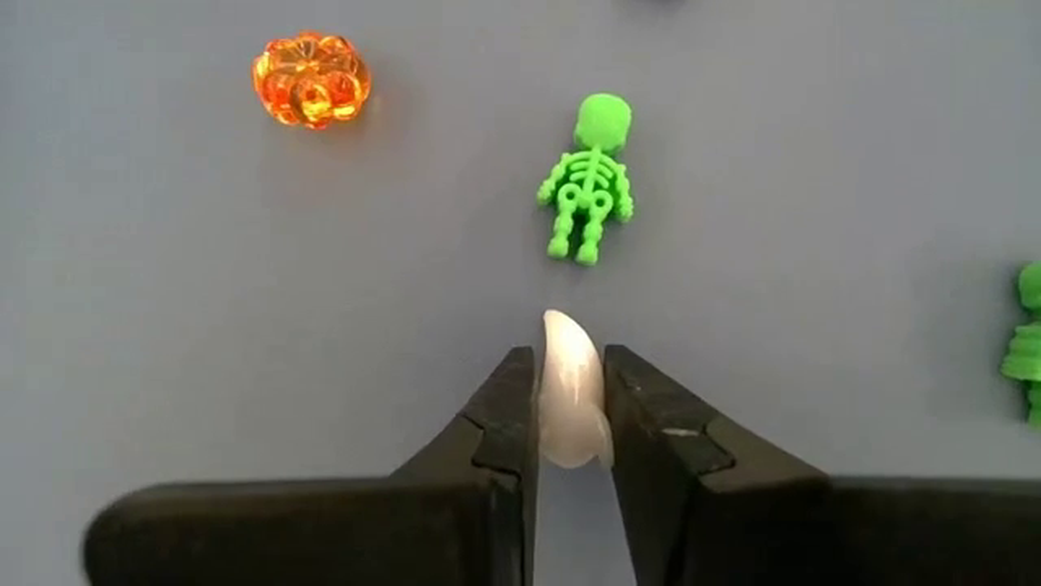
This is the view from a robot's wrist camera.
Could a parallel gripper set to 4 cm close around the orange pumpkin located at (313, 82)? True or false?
true
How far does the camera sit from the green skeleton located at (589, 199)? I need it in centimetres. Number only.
10.8
